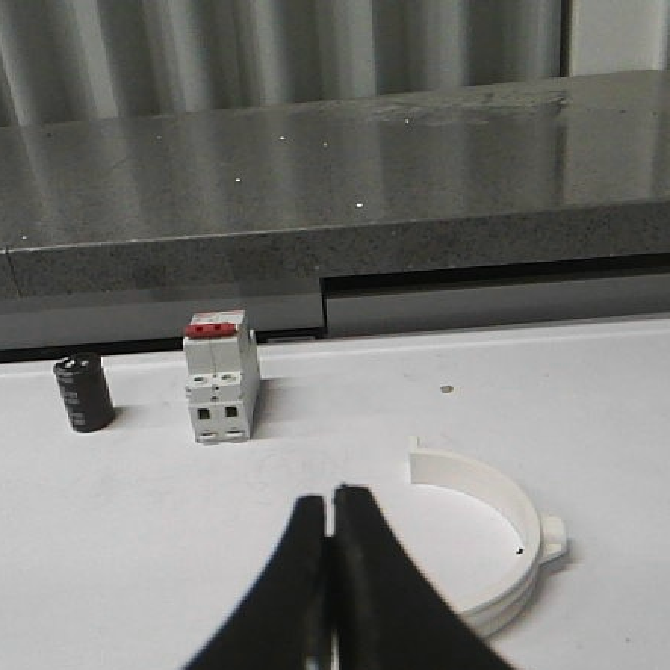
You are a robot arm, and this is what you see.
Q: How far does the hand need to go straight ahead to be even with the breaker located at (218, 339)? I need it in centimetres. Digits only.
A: 33.5
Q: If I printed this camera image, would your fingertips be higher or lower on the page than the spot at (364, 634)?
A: higher
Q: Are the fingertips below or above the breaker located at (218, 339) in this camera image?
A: below
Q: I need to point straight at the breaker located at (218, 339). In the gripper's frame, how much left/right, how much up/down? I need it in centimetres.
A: left: 7.2, then down: 8.8
